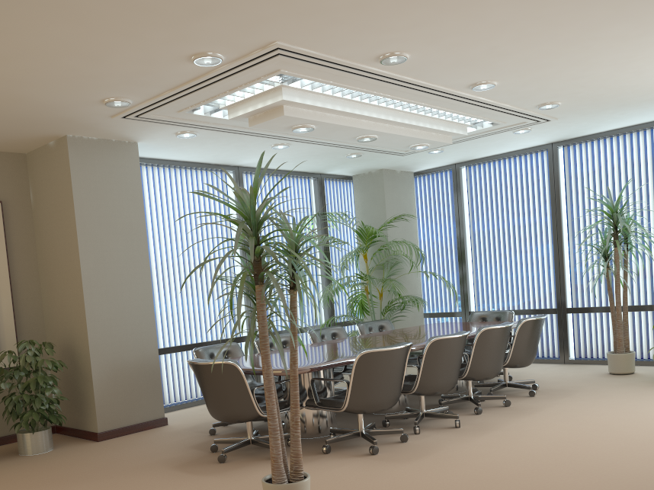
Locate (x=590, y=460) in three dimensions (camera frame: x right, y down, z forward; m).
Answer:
(1.85, 1.51, 4.62)

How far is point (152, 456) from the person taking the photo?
5.71 meters

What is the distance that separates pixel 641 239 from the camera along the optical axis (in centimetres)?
798

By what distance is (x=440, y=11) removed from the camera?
14.7 feet

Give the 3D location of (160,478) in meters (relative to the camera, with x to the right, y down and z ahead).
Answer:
(-1.29, 1.79, 4.97)

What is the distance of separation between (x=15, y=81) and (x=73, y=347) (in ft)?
9.34

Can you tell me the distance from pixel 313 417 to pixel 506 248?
519 centimetres

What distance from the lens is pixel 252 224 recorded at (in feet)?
10.7

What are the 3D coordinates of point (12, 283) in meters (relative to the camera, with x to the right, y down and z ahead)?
(-3.31, 0.40, 7.00)

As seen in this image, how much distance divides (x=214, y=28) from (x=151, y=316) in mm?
3625

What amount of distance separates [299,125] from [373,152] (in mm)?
2739

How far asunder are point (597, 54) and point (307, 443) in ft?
13.1

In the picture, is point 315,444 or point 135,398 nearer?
point 315,444

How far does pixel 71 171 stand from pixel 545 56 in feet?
14.5

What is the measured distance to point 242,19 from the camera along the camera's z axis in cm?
432

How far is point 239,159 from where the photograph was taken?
8685mm

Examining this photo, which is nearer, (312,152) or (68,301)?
(68,301)

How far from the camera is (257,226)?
3273 millimetres

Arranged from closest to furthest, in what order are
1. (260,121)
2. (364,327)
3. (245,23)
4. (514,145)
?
(245,23)
(260,121)
(364,327)
(514,145)

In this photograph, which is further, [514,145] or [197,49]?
[514,145]

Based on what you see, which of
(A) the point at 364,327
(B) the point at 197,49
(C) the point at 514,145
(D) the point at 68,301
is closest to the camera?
(B) the point at 197,49

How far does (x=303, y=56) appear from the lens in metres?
5.05

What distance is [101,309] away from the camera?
22.0 feet
